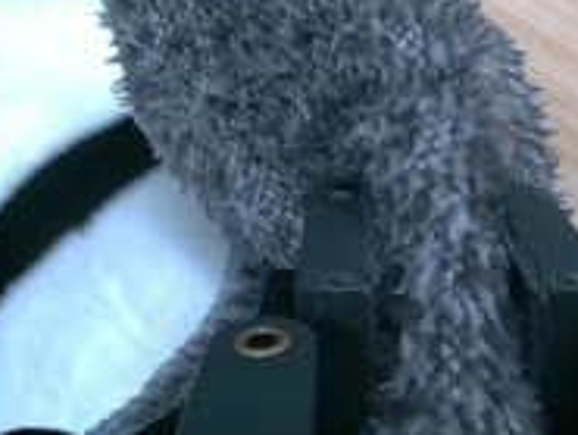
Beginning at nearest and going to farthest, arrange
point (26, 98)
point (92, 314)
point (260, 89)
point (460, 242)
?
point (460, 242) → point (260, 89) → point (92, 314) → point (26, 98)

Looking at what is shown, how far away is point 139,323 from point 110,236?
0.080 feet

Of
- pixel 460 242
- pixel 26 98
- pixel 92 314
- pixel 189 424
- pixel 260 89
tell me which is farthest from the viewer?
pixel 26 98

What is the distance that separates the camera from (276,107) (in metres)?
0.11

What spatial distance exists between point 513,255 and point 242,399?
39 millimetres

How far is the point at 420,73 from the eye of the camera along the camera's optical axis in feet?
0.31

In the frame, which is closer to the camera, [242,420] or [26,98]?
[242,420]

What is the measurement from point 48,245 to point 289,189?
93mm

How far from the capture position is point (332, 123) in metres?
0.10

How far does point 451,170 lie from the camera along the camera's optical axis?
0.09 metres

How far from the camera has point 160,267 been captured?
6.16 inches

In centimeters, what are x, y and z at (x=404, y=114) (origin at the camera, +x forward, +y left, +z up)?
(9.4, -1.6, 1.4)

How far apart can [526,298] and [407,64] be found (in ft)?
0.13

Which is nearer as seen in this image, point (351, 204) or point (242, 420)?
point (242, 420)

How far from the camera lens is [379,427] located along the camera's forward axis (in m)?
0.08

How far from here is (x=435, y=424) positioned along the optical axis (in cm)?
7.2

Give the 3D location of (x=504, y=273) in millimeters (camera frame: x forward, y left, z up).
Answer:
(82, -27, -7)

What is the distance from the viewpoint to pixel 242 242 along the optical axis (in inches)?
4.09

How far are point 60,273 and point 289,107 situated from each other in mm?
88

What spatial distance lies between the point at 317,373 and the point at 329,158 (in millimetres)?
40

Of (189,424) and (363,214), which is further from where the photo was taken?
(363,214)

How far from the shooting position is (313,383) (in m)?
0.07

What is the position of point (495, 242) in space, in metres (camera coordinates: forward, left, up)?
(0.084, -0.026, -0.003)
